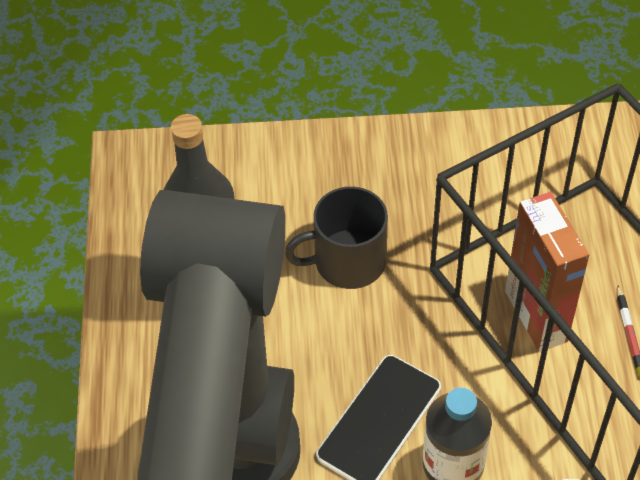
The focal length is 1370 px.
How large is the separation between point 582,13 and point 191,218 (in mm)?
2028

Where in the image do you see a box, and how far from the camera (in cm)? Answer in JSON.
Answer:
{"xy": [547, 265], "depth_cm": 140.9}

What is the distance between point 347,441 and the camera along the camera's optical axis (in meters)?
1.458

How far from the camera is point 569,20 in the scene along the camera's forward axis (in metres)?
2.976

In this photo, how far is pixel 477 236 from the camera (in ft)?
5.304

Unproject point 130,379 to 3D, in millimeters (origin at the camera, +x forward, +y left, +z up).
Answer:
(1517, 210, -155)

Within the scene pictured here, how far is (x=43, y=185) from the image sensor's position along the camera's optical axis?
274.9cm

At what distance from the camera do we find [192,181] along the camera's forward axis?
1378 mm

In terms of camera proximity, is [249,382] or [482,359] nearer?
[249,382]

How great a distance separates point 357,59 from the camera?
292.5 centimetres

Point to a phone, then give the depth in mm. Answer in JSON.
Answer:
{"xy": [378, 420], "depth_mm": 1471}

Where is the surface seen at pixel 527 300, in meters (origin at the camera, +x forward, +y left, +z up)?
(1.505, -0.229, -0.067)

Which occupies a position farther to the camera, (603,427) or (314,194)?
(314,194)

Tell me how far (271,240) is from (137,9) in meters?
1.990

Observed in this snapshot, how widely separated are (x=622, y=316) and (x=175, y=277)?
24.33 inches

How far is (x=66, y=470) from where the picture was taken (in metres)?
2.388

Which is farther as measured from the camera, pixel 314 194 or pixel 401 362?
pixel 314 194

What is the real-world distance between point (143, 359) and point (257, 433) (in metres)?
0.246

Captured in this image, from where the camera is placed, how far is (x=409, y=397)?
1.487 meters
